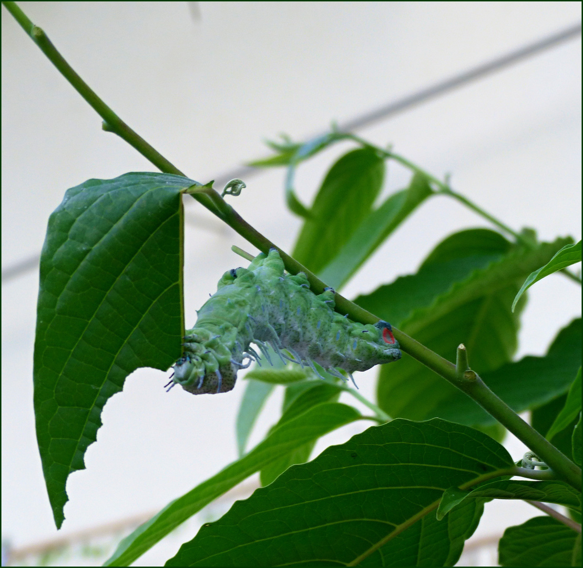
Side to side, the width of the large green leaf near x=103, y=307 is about 0.053 meters.
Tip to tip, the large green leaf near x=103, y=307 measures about 0.130 meters.
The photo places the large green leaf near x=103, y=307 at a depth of 0.355 meters.
